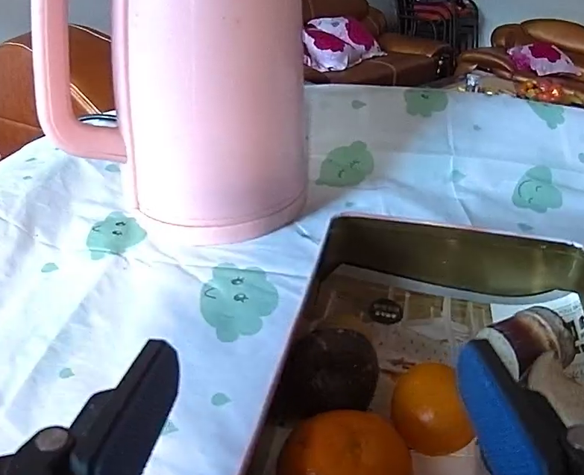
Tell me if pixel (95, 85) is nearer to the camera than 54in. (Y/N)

Y

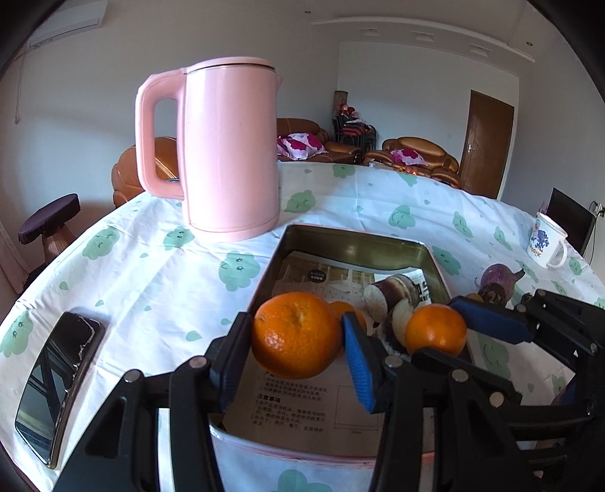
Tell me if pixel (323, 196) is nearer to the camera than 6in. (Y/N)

N

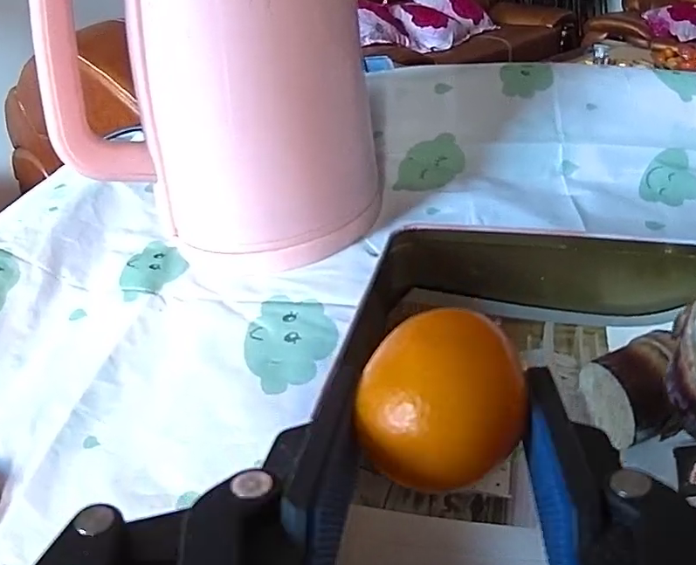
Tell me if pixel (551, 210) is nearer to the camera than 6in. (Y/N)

N

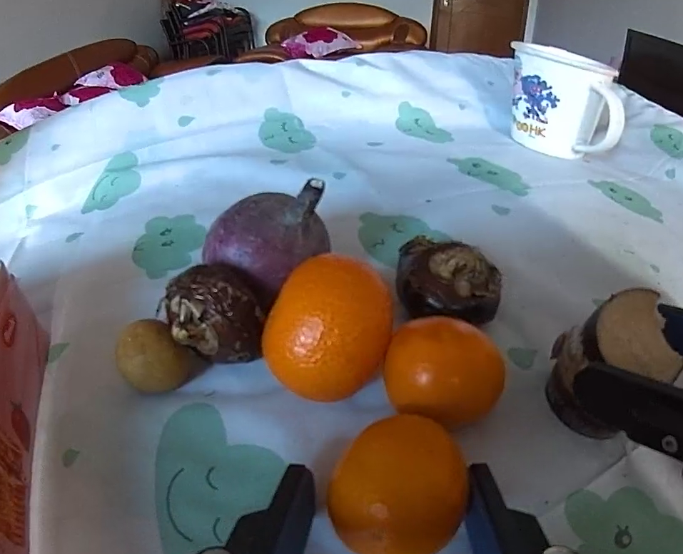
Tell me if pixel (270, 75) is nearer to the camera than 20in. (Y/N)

Y

